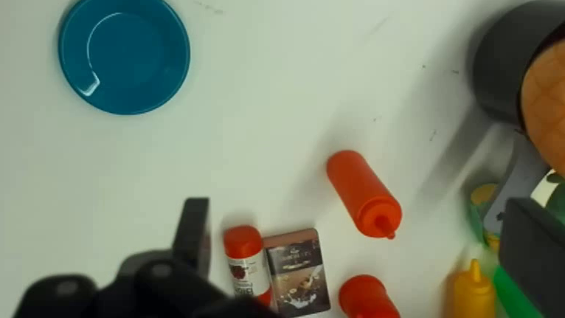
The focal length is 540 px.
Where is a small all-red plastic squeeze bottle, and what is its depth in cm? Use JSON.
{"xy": [372, 206], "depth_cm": 38.0}
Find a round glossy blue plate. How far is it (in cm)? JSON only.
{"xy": [123, 35], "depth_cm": 41.4}
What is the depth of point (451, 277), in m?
0.522
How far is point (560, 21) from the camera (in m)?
0.371
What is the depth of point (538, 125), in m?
0.356
